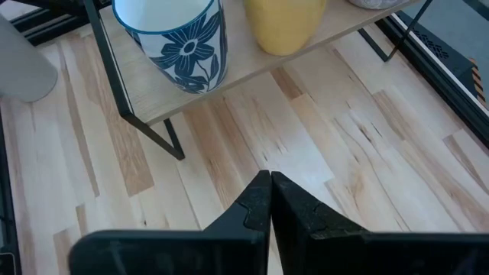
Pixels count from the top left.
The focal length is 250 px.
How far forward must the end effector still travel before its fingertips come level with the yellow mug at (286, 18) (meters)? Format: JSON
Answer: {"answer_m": 0.160}
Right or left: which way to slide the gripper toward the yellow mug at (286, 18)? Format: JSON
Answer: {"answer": "right"}
